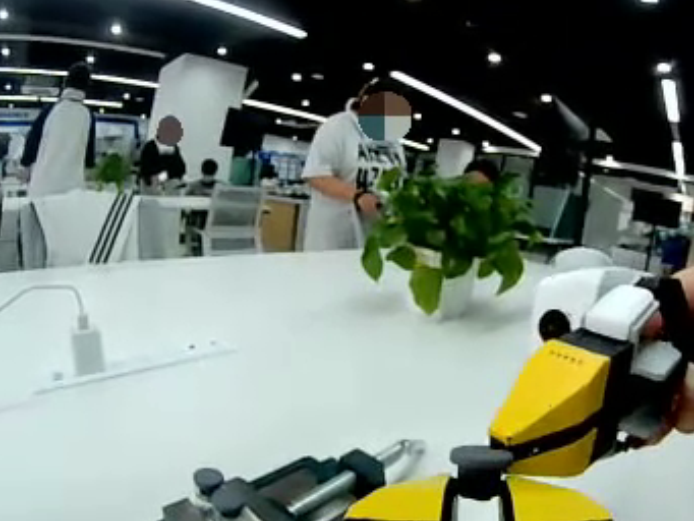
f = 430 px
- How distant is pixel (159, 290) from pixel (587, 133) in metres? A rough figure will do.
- I get 2.2 meters.
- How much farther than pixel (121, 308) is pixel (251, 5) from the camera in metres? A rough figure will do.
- About 3.1 meters.
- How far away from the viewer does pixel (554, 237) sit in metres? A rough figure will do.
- I'd say 1.9 meters.
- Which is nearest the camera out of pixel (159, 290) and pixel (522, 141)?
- Pixel (159, 290) is nearer.
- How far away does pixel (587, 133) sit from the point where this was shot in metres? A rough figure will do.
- Around 2.0 meters.
